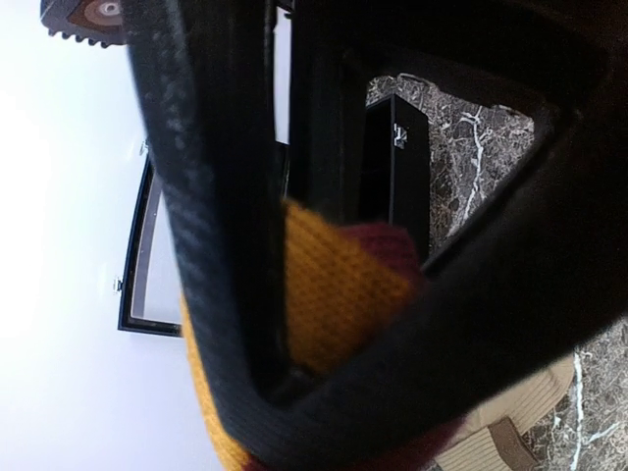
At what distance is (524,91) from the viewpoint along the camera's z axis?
46mm

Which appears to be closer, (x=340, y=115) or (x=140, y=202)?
(x=340, y=115)

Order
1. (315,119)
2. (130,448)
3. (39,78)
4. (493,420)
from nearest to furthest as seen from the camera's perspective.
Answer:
(315,119) → (493,420) → (39,78) → (130,448)

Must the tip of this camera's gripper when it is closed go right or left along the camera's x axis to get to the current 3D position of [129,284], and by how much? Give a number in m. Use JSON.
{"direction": "left", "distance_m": 0.266}

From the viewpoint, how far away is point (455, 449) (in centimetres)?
29.5

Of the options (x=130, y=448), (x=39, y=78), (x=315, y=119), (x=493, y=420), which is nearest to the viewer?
(x=315, y=119)

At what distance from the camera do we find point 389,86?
0.522 meters

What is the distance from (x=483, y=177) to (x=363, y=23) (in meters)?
0.365

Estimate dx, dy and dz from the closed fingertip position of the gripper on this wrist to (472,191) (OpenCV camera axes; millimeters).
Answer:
(196, -108, 275)

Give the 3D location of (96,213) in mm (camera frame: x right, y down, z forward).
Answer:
(-331, -37, 462)

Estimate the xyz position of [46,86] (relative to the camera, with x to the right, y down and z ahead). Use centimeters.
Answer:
(-43.5, -25.2, 40.9)

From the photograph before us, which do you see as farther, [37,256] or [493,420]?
[37,256]

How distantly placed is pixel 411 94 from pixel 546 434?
485 millimetres

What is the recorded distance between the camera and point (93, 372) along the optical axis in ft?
1.440

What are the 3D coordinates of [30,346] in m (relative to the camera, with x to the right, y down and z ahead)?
(-0.428, 0.171, 0.383)

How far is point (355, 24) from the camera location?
0.178 feet

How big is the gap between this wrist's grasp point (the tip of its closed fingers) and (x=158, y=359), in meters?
0.506

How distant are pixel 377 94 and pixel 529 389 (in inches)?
19.70

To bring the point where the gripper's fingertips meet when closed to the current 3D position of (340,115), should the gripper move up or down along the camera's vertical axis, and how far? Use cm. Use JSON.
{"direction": "up", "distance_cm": 7.7}

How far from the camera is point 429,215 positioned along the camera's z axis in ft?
1.362

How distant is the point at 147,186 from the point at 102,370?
307mm

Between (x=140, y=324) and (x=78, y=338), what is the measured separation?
0.117m

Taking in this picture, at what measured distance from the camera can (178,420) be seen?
1.684ft

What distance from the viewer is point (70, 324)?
1.396 ft

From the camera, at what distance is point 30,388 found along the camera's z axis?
373 mm

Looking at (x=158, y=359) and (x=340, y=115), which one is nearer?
(x=340, y=115)

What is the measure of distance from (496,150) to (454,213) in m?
0.093
